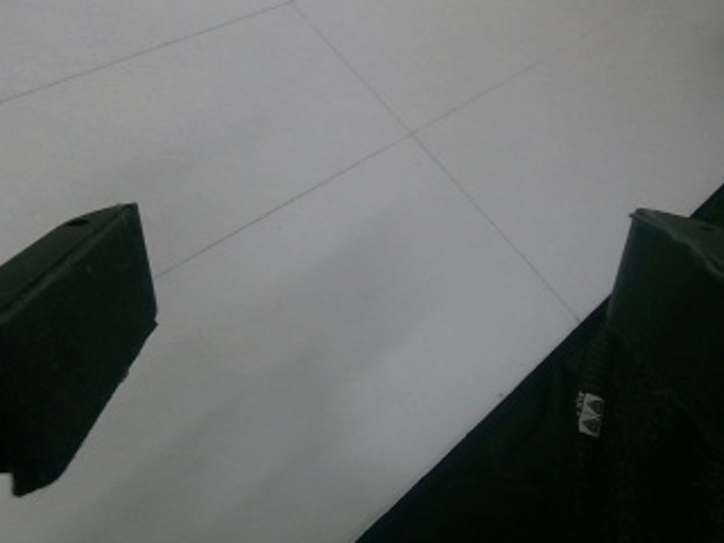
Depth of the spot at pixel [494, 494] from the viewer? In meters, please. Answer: 0.167 m
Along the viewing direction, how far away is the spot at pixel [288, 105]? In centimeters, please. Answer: 21.2 cm
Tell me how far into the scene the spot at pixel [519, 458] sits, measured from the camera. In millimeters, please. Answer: 176 mm
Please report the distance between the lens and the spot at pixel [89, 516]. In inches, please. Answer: 5.3 in
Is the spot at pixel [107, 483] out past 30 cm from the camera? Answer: no
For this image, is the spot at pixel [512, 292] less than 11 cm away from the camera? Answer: no
